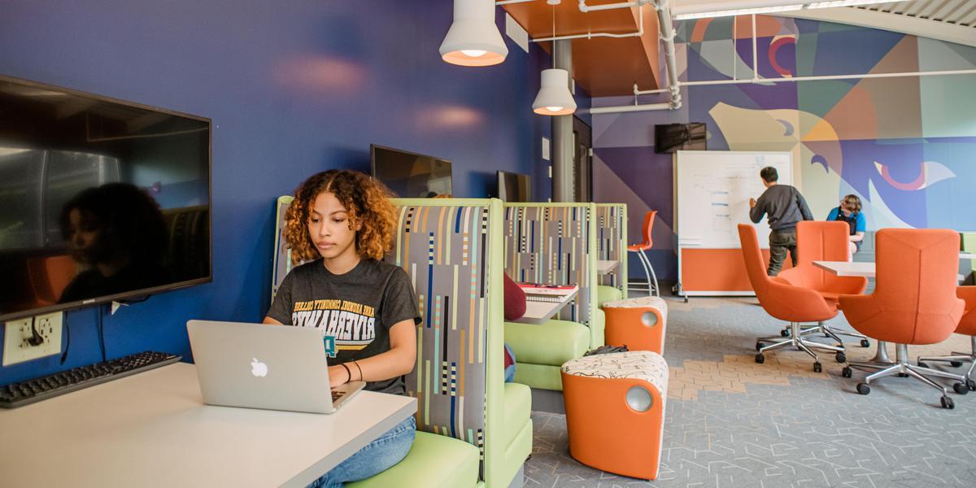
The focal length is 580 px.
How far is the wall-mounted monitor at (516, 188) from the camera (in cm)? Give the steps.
Edges: (497, 186), (531, 186)
True size ≈ 31.0 cm
Size in the image = 531 − 497 = 34 px
Depth = focal length × true size / size in the image = 580 × 31.0 / 34 = 528.8 cm
